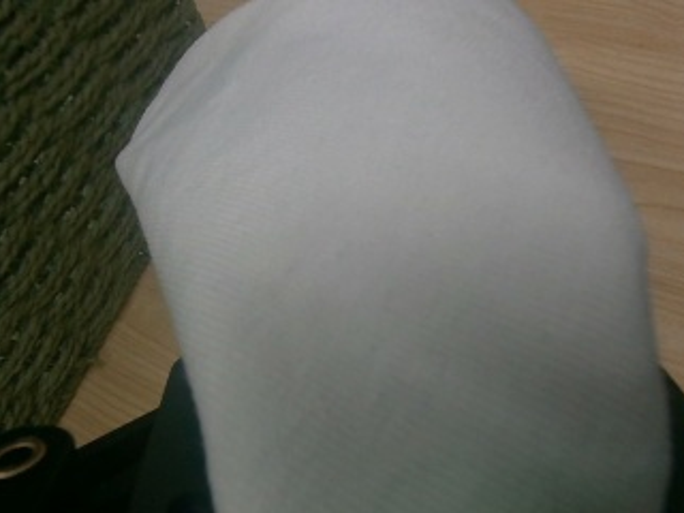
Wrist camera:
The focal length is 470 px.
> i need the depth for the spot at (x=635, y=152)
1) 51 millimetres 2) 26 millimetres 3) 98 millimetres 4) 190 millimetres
4
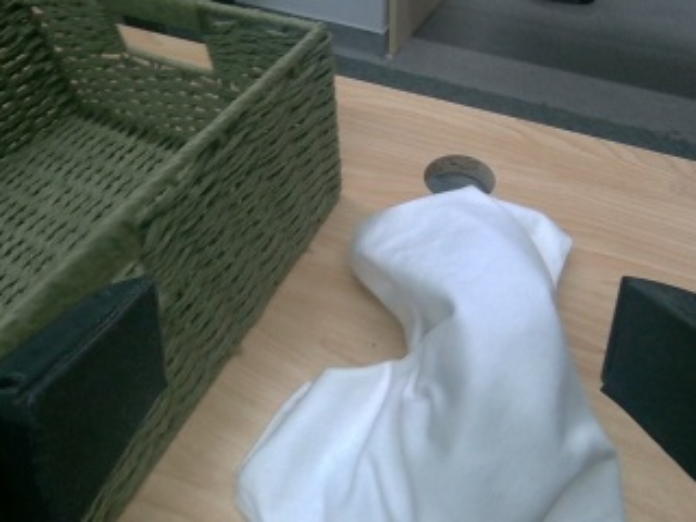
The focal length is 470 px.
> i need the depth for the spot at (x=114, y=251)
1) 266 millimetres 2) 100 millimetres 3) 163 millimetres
3
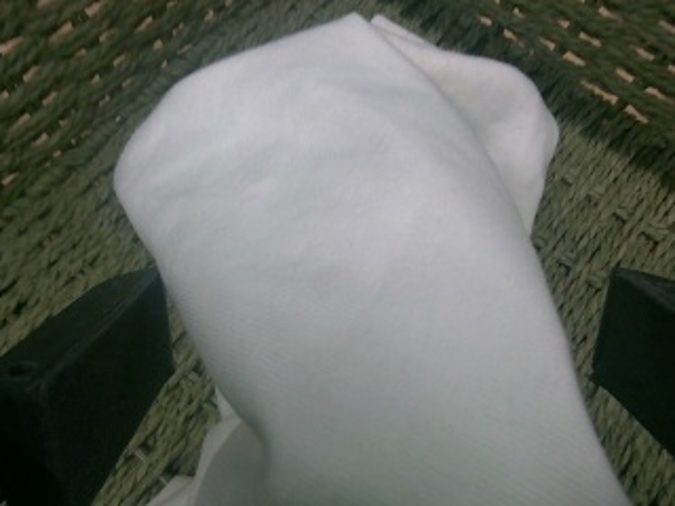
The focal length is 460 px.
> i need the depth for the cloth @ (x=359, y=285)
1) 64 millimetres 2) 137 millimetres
1
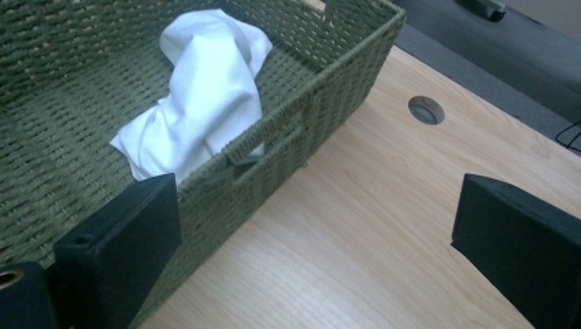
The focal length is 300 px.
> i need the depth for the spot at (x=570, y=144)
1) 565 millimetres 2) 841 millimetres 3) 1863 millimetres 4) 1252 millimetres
4
